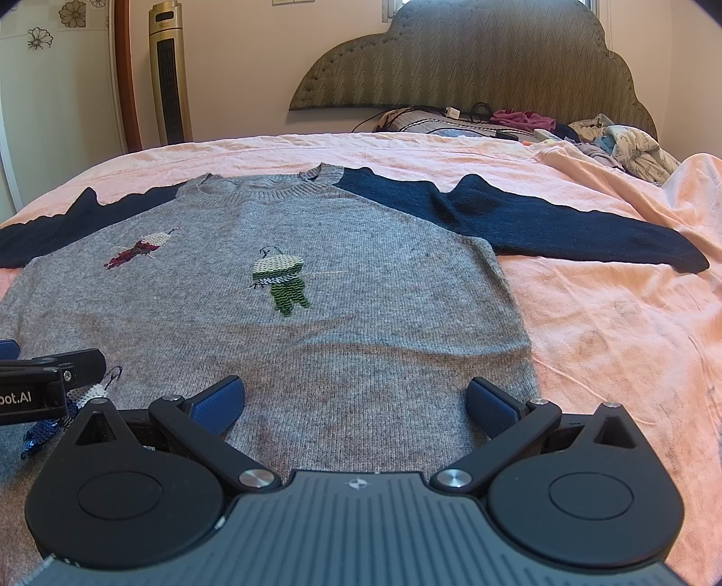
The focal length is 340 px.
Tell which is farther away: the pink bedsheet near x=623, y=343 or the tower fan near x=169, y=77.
tower fan
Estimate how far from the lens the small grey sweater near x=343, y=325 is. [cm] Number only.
17.3
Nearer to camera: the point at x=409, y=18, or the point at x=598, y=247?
point at x=598, y=247
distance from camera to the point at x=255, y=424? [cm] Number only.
12.6
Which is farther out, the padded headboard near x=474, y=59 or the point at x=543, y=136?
padded headboard near x=474, y=59
